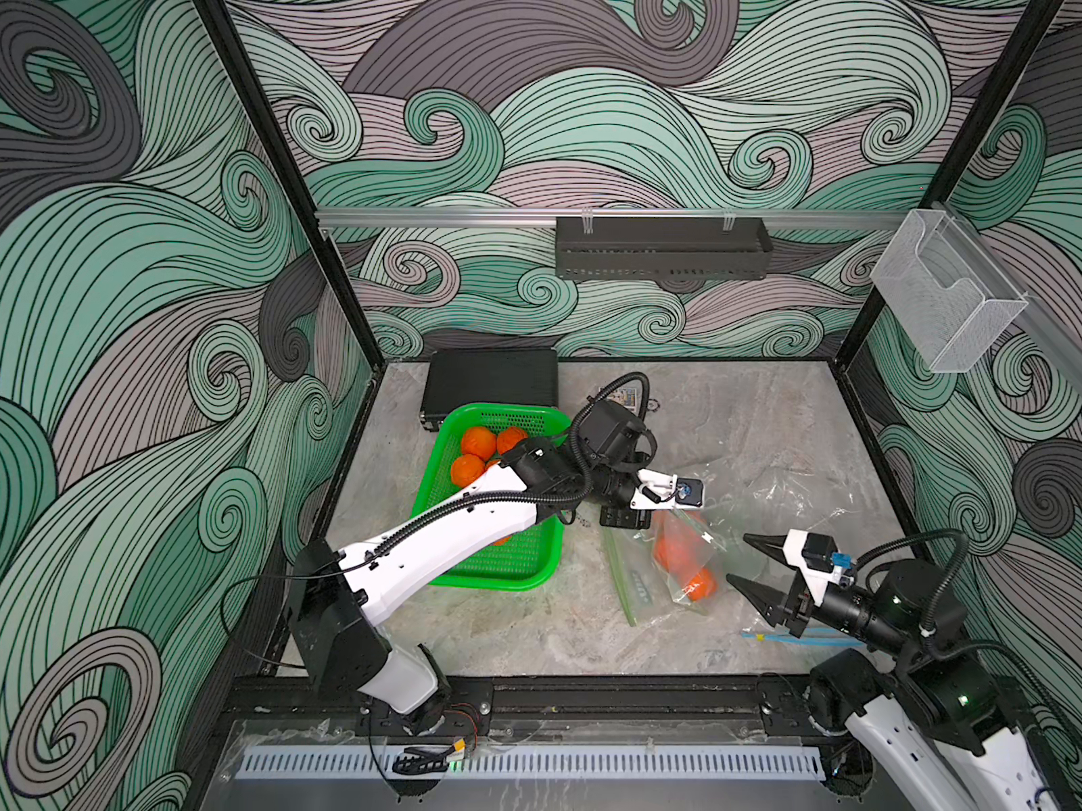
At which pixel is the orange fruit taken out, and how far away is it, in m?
(480, 443), 0.979 m
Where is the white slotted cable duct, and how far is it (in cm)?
(260, 766), 70.4 cm
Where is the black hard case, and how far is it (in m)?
(454, 379), 1.122 m
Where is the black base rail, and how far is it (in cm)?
(665, 705), 76.1 cm
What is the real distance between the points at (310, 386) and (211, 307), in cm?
28.4
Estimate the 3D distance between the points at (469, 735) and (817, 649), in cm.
56.2
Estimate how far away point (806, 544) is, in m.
0.535
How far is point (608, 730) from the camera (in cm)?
73.8
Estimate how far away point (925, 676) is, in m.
0.501
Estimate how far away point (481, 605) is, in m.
0.855
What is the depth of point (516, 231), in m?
1.012
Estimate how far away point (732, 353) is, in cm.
126.7
